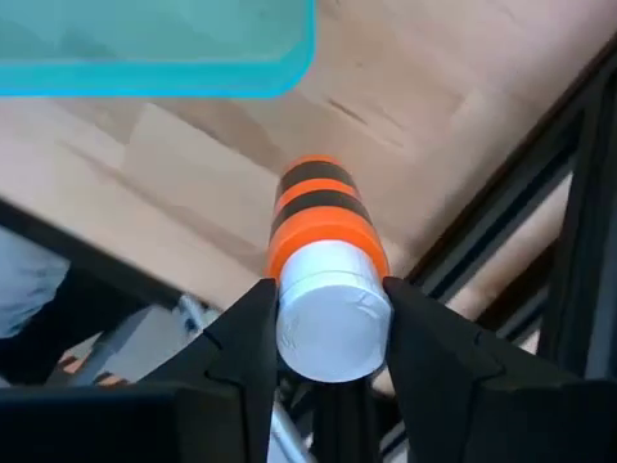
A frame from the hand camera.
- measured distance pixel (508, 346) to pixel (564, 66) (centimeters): 17.9
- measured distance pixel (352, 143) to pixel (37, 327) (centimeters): 58.8
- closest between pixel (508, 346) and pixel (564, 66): pixel (508, 346)
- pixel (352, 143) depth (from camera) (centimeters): 21.5
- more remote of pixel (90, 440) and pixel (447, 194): pixel (447, 194)
